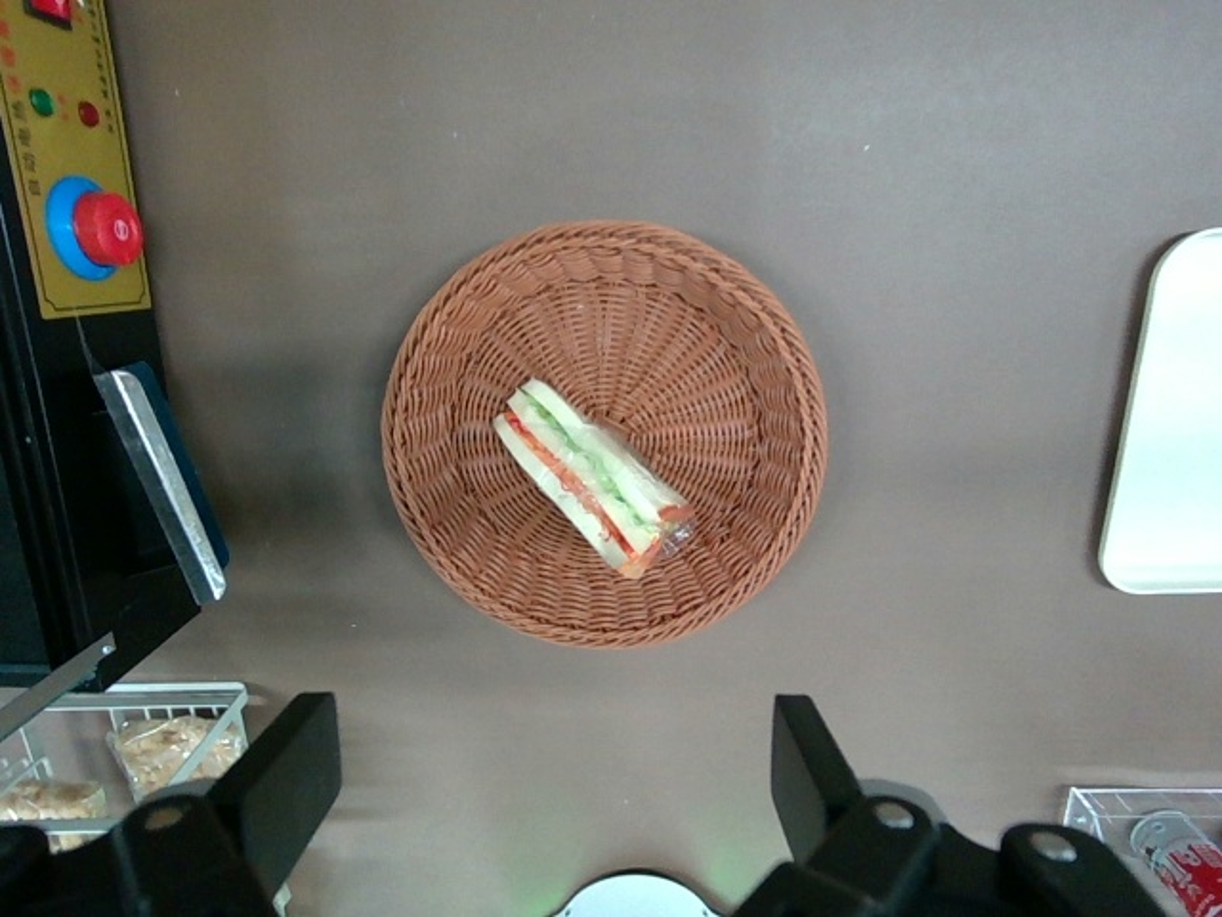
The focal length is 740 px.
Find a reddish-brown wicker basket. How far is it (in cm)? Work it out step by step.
Pixel: (755, 344)
Opposite edges: (382, 434), (827, 434)
Span in pixels = 827 - 382 = 445 px
Physical span ~ 29.1 cm
Distance from the camera = focal length * physical span / span in pixels = 740 * 29.1 / 445 = 48.4 cm
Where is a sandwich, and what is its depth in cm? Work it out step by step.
Pixel: (592, 478)
Opposite edges: (561, 509), (621, 442)
Span in pixels = sqrt((621 - 561)**2 + (509 - 442)**2) = 90 px
Physical span ~ 5.7 cm
Distance from the camera = focal length * physical span / span in pixels = 740 * 5.7 / 90 = 46.9 cm
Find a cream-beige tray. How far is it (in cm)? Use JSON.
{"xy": [1169, 440], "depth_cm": 52.8}
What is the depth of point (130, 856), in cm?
9.7
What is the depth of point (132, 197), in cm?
47.8
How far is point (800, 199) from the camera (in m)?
0.487
